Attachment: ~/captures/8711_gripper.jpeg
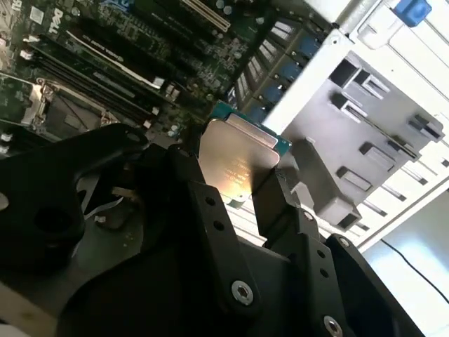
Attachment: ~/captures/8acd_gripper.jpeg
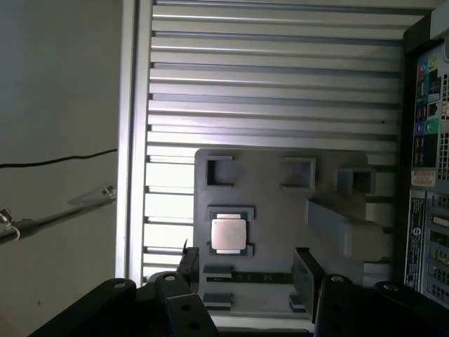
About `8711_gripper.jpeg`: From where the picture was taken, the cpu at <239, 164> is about 15 centimetres away.
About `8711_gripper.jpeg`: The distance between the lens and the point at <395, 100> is 36 centimetres.
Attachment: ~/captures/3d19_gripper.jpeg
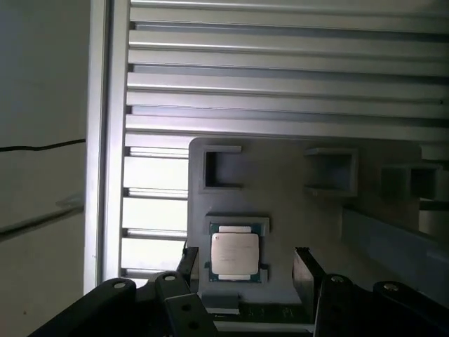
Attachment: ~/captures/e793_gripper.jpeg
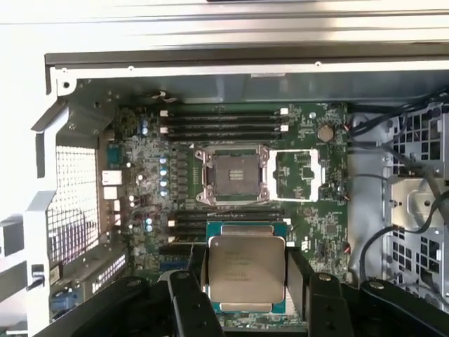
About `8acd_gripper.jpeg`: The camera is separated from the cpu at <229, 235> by 34 centimetres.
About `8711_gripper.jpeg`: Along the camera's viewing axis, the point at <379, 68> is 35 centimetres out.
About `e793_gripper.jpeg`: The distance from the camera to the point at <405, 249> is 34 centimetres.
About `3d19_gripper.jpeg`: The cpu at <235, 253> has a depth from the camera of 25 centimetres.
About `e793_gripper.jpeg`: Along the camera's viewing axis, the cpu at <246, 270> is 16 centimetres out.
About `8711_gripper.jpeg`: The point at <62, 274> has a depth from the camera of 6 centimetres.
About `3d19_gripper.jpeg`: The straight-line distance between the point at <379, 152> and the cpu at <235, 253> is 16 centimetres.
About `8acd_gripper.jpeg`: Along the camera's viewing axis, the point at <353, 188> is 34 centimetres out.
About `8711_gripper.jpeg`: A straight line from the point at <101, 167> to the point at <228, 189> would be 8 centimetres long.
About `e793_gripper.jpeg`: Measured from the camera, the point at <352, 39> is 21 centimetres away.
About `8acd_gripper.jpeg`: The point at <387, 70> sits 35 centimetres from the camera.
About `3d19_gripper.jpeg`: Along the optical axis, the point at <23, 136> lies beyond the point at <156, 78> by 84 centimetres.
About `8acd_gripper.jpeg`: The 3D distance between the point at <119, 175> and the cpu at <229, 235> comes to 16 centimetres.
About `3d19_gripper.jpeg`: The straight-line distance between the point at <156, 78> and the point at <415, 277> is 25 centimetres.
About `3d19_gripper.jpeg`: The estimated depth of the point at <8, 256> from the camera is 112 centimetres.
